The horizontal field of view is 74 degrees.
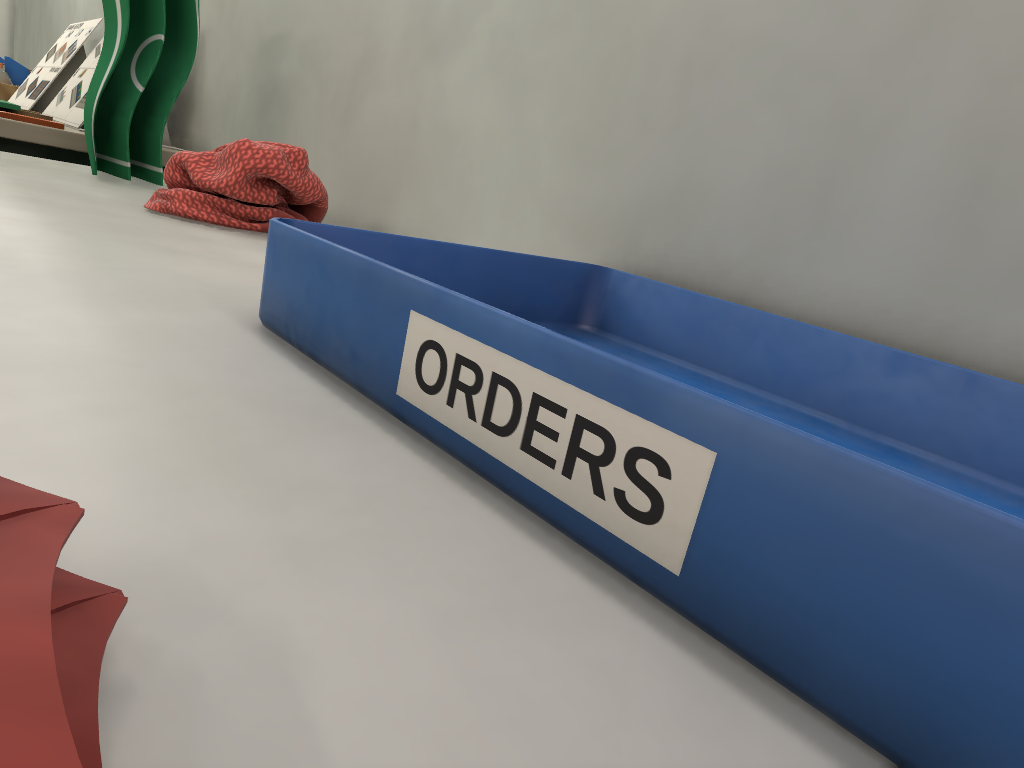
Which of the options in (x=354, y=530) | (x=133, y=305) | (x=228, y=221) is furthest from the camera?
(x=228, y=221)

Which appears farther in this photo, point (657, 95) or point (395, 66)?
point (395, 66)

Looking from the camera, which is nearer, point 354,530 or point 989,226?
point 354,530

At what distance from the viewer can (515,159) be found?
2.207ft

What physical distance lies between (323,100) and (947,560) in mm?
1004

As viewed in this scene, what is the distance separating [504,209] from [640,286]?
0.213 m

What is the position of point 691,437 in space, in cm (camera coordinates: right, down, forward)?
(4.6, 1.4, 17.3)

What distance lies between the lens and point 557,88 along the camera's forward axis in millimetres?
629

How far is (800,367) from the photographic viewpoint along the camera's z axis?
440mm

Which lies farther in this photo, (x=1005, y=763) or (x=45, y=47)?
(x=45, y=47)

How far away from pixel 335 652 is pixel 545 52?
0.624 meters

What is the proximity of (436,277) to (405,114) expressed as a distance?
0.442m

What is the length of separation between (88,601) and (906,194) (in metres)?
0.461

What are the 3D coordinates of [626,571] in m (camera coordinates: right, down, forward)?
(0.032, 0.053, 0.190)

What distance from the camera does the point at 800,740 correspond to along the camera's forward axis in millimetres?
144

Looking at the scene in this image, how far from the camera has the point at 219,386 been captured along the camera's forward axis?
27.4 centimetres

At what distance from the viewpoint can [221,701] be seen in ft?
0.399

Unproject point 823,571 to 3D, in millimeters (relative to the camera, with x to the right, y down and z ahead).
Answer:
(69, 41, 149)

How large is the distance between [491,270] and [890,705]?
0.389 meters

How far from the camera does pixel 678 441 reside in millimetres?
175

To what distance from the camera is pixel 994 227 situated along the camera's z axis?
383 millimetres

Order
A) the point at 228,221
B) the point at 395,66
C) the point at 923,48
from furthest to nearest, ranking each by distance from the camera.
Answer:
the point at 395,66, the point at 228,221, the point at 923,48

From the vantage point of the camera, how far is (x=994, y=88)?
15.02 inches
